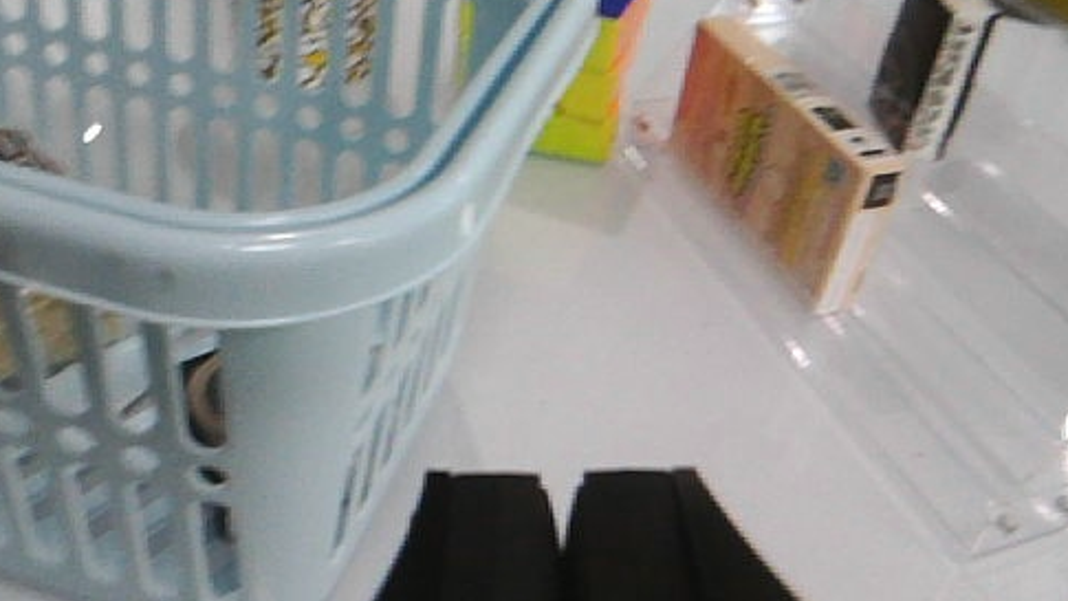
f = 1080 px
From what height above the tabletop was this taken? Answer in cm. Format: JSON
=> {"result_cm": 32.2}
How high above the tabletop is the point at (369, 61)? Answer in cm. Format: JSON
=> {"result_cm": 12.2}
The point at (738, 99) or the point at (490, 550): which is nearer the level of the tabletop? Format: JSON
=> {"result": "point at (738, 99)"}
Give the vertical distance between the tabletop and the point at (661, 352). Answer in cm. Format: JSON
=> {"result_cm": 0.0}
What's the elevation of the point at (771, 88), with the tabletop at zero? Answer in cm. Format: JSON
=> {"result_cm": 8.7}
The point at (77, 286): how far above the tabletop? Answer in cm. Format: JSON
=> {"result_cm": 17.2}
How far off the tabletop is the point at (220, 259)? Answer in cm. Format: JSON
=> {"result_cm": 18.4}
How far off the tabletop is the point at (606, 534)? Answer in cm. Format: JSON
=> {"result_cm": 24.3}
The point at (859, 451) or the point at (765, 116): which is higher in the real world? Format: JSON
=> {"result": "point at (765, 116)"}
